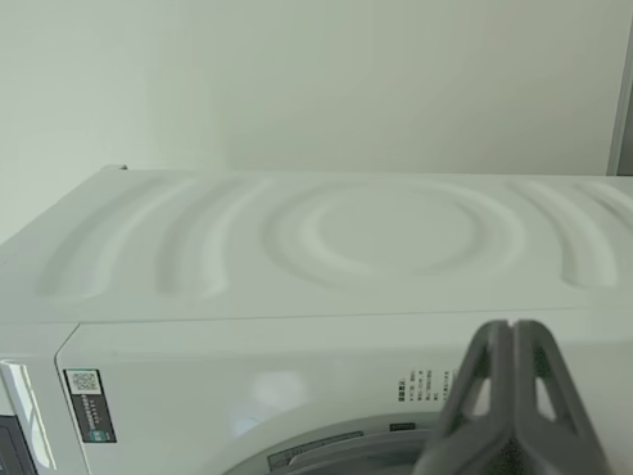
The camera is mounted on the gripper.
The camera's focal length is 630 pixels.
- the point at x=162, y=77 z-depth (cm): 105.6
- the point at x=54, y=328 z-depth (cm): 56.9
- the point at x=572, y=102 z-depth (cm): 100.3
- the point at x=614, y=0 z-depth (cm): 94.1
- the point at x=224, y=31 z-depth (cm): 102.4
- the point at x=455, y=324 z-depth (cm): 50.7
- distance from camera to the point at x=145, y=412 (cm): 53.0
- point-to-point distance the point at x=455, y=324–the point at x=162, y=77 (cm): 70.4
